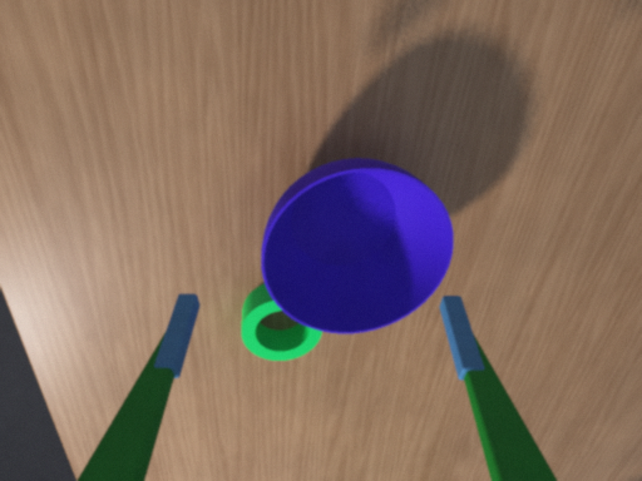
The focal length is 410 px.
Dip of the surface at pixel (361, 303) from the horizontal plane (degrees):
74 deg
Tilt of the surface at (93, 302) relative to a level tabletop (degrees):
0 deg
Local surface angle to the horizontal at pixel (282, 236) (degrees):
54 deg
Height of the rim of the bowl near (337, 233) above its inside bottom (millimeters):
40 mm
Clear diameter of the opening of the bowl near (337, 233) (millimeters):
88 mm
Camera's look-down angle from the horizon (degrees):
59 deg
